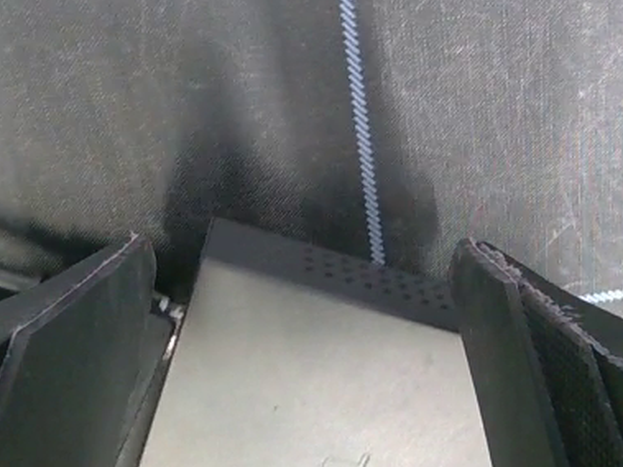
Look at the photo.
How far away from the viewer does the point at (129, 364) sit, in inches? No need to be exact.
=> 5
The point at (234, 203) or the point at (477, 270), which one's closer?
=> point at (477, 270)
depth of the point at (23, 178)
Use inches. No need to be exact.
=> 6
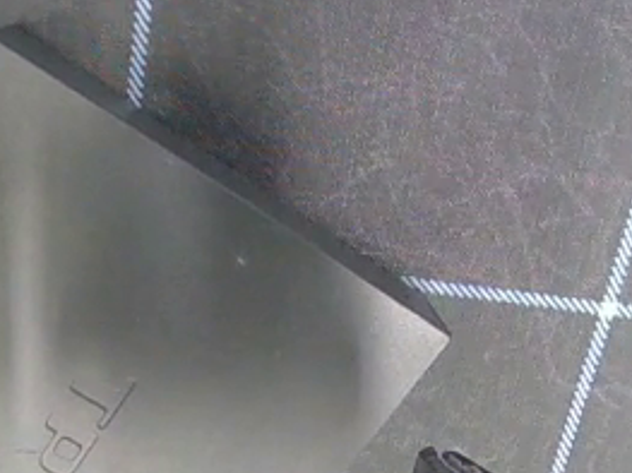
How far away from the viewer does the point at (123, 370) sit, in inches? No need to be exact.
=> 7
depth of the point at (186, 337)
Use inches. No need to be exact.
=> 7
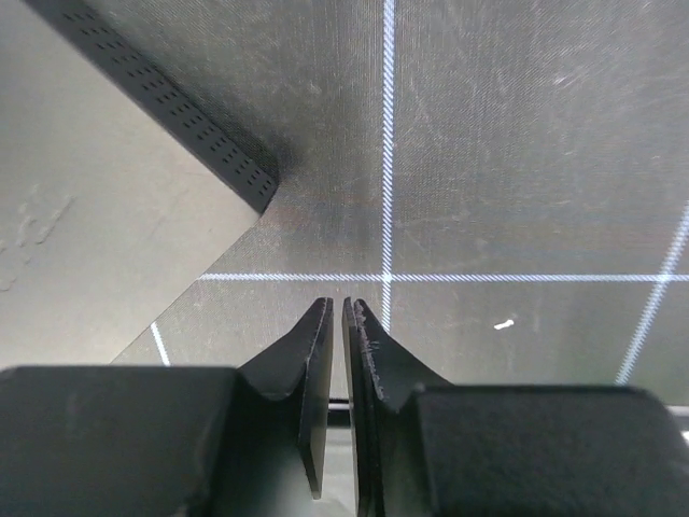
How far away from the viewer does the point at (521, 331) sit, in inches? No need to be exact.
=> 7
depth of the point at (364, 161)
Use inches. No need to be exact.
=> 6
